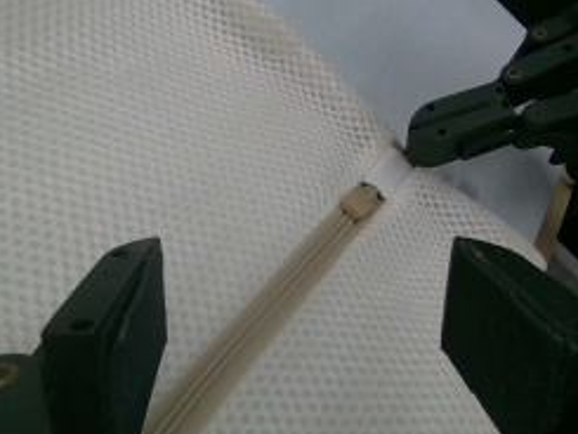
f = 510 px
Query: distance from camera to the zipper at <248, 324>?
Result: 6.7 in.
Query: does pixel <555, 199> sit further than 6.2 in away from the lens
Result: Yes.
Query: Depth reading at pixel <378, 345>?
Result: 7.5 in.
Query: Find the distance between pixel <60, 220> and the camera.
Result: 6.1 in.
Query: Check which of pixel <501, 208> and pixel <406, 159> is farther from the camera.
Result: Pixel <501, 208>.
